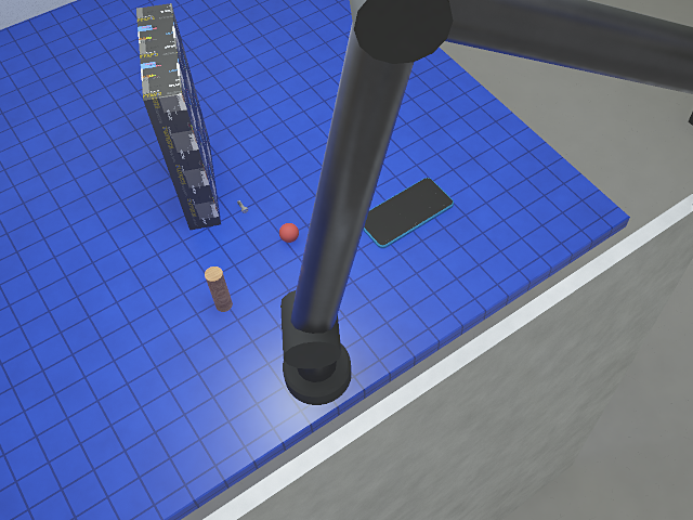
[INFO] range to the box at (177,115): 103.5 centimeters.
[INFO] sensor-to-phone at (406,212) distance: 122.7 centimeters.
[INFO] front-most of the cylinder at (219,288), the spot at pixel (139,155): The cylinder at (219,288).
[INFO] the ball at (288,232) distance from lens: 119.1 centimeters.
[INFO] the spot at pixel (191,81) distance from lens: 118.9 centimeters.
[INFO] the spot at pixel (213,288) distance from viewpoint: 109.5 centimeters.
